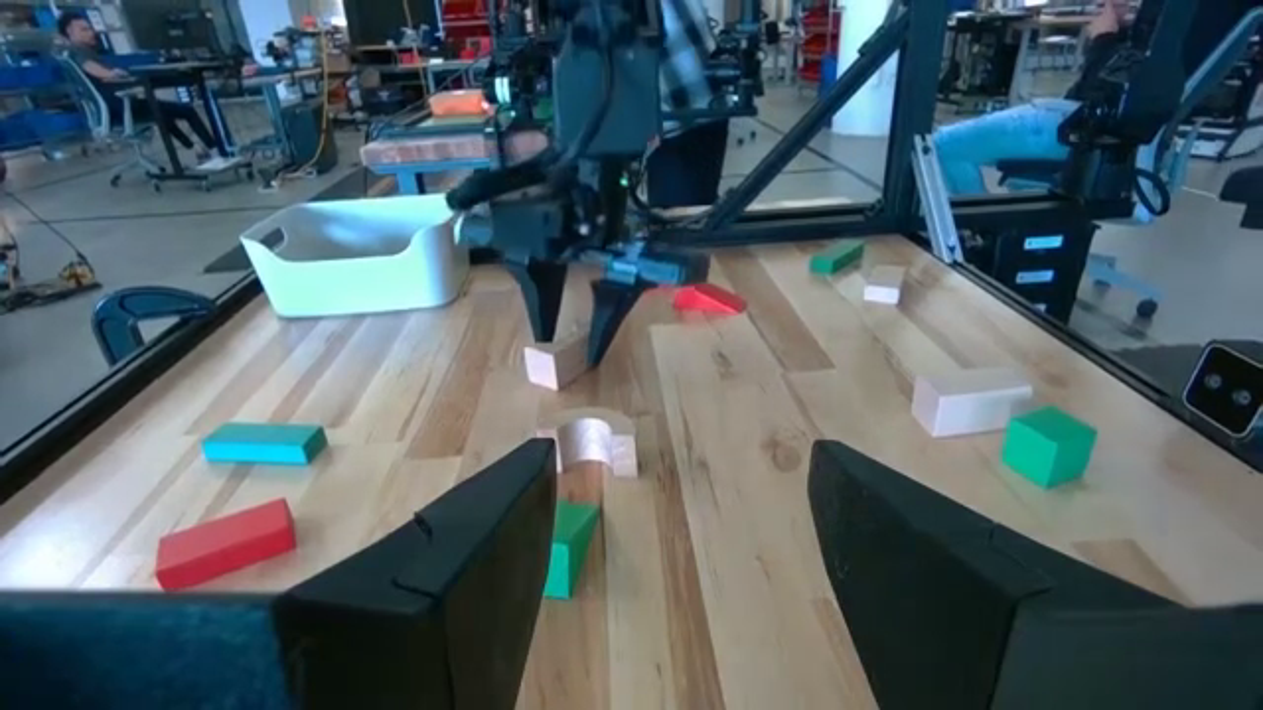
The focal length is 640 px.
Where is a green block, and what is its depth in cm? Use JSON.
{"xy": [1050, 440], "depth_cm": 34.1}
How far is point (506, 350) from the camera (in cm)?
53.9
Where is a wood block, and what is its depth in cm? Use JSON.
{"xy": [967, 403], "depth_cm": 38.9}
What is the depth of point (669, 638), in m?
0.278
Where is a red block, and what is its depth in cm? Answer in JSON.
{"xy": [204, 551], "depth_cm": 32.0}
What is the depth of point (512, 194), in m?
0.400
